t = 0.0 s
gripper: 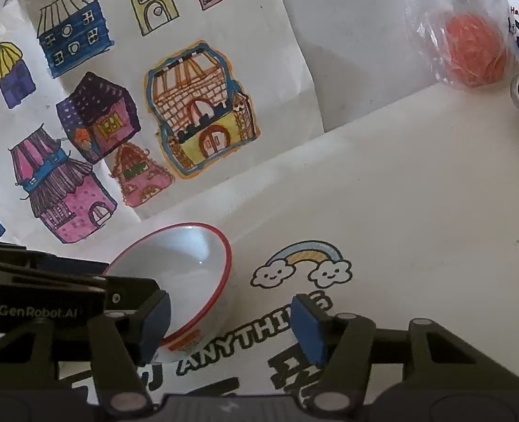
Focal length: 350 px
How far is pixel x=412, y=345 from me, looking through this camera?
~3.0 in
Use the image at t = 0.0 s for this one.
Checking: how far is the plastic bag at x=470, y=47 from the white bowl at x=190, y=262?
~11.8 in
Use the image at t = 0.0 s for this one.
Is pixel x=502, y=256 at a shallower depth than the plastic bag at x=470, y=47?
yes
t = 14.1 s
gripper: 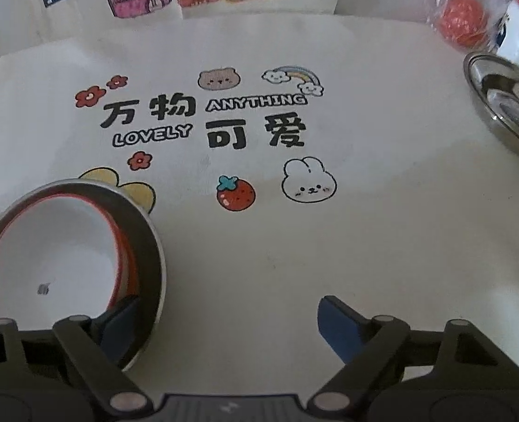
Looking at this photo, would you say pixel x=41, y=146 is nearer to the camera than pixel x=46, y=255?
no
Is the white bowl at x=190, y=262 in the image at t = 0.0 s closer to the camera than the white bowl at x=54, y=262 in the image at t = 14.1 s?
no
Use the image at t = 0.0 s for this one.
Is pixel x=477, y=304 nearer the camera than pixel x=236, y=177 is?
yes
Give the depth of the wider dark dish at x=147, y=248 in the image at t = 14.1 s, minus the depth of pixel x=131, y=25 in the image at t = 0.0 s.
-2.8 in
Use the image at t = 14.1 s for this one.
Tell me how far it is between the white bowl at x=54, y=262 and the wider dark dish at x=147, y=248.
~2.0 in
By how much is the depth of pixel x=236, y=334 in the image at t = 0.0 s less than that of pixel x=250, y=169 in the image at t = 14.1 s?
3.1 in
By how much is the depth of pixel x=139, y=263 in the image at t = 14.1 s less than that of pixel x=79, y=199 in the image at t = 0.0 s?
5.2 in
